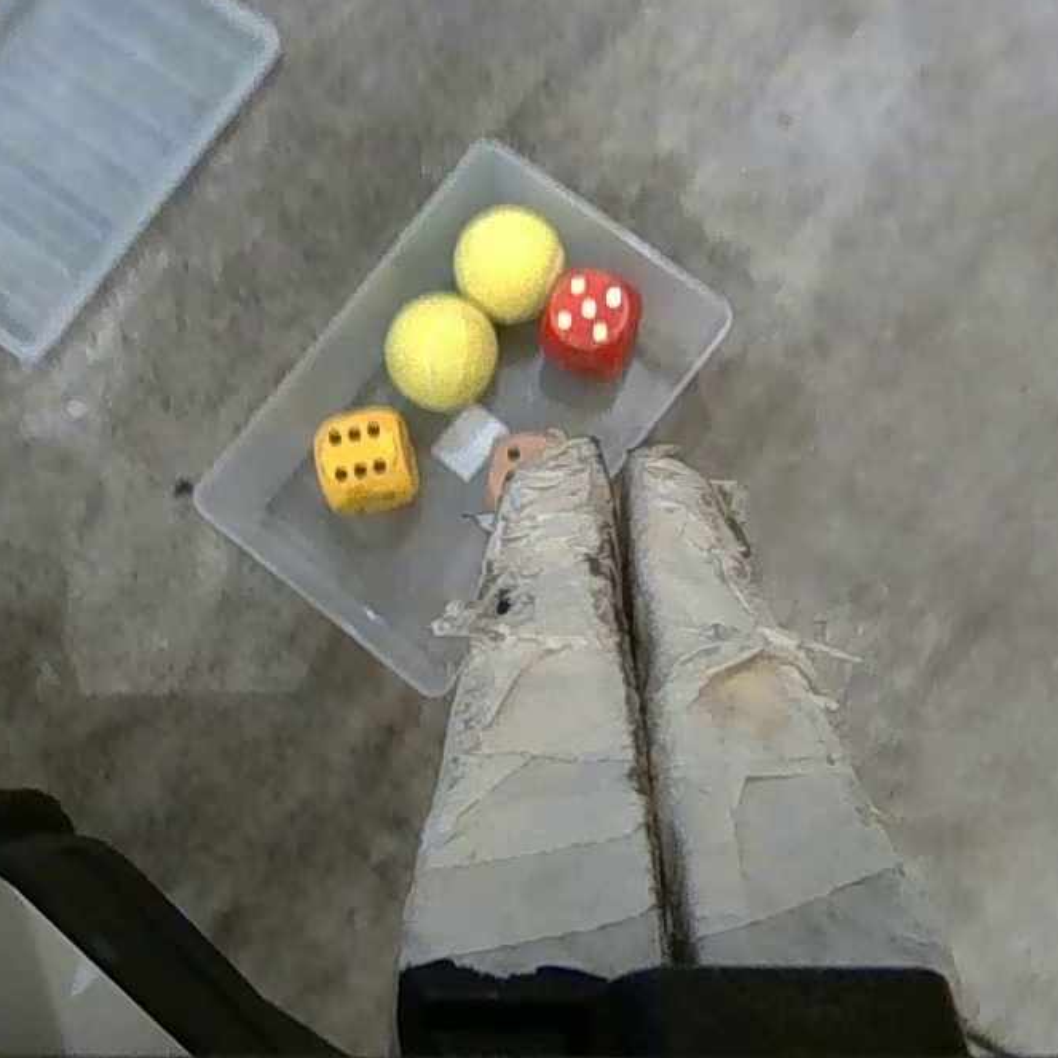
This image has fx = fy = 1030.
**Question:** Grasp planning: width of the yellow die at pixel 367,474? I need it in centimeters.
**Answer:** About 5.6 cm, judging by the image.

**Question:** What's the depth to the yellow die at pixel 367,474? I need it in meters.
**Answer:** The depth is 0.581 m.

